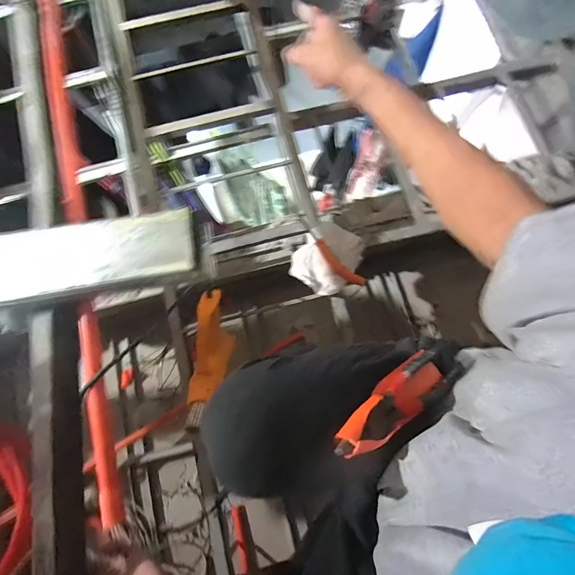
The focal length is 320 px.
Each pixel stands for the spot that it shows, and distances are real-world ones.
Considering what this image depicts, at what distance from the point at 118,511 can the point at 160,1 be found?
2.083m

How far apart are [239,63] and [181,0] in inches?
25.57

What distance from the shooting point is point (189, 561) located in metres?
0.899

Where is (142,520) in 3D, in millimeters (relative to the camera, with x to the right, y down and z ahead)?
(-417, 671, 913)

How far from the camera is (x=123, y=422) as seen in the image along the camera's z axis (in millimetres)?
1005

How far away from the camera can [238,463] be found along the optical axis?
0.314 meters

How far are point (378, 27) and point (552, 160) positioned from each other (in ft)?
3.173

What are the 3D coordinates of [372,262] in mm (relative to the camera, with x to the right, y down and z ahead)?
(299, -87, 1134)

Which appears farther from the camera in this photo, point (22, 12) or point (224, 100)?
point (224, 100)

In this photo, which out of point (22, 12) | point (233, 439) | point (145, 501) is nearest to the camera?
point (233, 439)

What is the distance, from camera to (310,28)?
1.420 ft

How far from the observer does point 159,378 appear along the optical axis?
3.357 ft

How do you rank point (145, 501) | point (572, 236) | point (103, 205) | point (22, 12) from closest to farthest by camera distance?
point (572, 236) < point (22, 12) < point (145, 501) < point (103, 205)

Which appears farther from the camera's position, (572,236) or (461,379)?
(461,379)

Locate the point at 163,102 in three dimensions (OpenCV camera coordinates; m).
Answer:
(-0.539, -0.799, 1.374)

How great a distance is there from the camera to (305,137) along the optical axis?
1.713 metres

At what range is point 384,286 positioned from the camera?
1.063 m

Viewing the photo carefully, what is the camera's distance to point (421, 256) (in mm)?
1070

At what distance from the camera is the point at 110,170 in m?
1.163

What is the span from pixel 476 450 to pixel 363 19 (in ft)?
5.553

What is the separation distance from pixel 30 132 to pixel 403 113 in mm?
497

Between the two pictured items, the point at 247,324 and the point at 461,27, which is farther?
the point at 461,27

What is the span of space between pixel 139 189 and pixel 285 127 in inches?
21.63
